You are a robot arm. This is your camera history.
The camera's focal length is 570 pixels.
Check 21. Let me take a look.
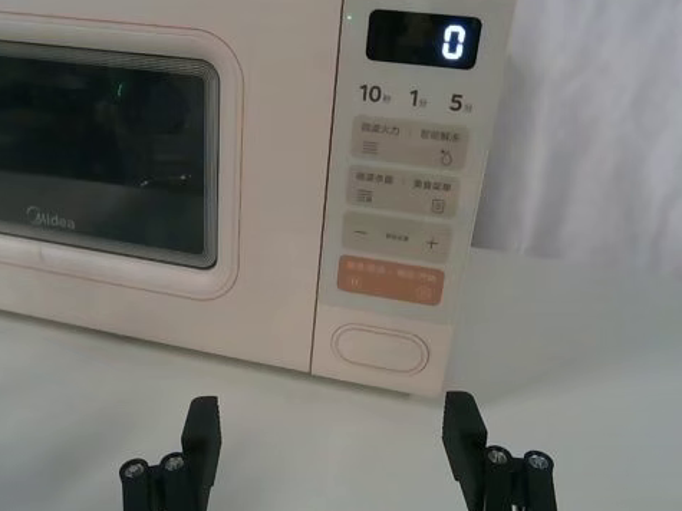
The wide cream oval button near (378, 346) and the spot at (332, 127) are 0.133m apart.
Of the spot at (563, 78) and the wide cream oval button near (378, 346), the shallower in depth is the wide cream oval button near (378, 346).
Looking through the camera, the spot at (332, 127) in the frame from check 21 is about 0.292m away.
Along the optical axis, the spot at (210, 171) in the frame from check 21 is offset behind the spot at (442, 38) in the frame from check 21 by 0.053m.
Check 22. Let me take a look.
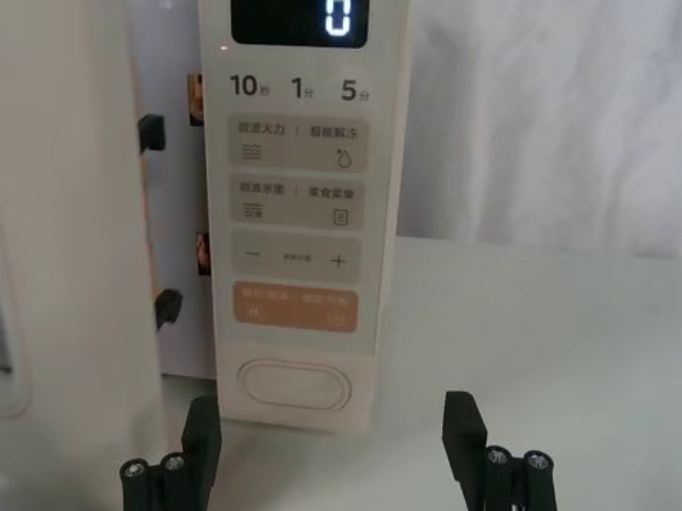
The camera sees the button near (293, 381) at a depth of 0.287m.
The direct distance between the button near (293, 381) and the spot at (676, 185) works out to 0.491m.
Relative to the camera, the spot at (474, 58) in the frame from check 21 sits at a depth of 0.267m.
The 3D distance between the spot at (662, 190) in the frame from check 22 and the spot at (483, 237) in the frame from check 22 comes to 0.183m.
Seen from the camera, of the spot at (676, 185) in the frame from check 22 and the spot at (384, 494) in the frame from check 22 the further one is the spot at (676, 185) in the frame from check 22.
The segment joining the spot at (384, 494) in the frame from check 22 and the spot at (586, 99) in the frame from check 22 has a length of 0.447m.
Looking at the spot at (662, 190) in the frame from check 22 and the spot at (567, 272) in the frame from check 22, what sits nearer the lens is the spot at (567, 272) in the frame from check 22.
